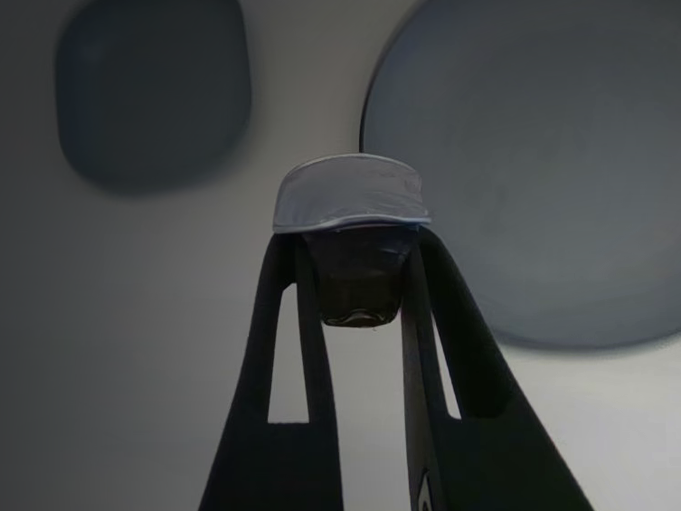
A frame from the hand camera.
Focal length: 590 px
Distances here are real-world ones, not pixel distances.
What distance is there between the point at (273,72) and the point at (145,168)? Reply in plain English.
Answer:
Straight line: 4.0 inches.
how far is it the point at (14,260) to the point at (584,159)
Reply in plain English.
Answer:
About 14.3 inches.
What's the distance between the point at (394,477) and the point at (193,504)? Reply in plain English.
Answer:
Just about 4.9 inches.
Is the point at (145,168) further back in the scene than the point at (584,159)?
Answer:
yes
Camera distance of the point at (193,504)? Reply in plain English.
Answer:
About 13.6 inches from the camera.
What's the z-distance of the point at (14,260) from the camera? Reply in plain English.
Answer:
Estimated at 15.2 inches.
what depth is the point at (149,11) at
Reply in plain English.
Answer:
Its depth is about 14.7 inches.
